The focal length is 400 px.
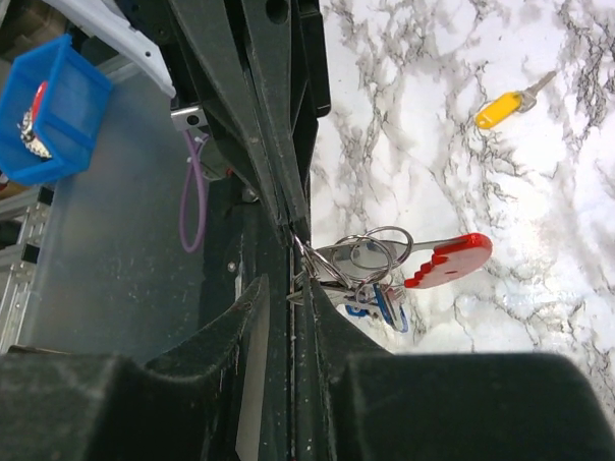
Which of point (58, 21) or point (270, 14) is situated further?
point (58, 21)

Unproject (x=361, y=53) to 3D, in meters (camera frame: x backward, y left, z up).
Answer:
(-0.532, -0.072, 0.236)

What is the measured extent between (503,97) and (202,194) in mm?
387

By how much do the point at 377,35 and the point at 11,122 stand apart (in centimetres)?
67.0

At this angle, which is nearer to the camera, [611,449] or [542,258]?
[611,449]

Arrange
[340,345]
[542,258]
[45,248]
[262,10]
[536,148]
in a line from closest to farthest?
[340,345], [262,10], [542,258], [536,148], [45,248]

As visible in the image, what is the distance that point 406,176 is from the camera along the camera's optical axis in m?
0.438

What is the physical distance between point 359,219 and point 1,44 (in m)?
2.418

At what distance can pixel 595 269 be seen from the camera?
33.2 cm

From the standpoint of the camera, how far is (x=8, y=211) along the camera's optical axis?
0.760 m

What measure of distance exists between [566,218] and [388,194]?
0.552ft

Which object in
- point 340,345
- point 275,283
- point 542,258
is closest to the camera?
point 340,345

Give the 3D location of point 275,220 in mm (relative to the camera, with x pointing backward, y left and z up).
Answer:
(-142, 11, 4)

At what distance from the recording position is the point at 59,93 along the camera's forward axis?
68.1 cm

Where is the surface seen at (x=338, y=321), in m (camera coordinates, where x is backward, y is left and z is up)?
(-0.100, -0.008, -0.023)

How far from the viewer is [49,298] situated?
645 millimetres

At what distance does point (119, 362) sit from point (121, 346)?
57.2cm

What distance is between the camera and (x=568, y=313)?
32.9 cm

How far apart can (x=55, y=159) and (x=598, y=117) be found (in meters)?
0.767

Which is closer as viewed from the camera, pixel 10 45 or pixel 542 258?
pixel 542 258

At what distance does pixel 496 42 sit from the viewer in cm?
44.8

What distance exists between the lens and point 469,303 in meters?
0.365

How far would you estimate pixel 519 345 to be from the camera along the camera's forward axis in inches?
13.23
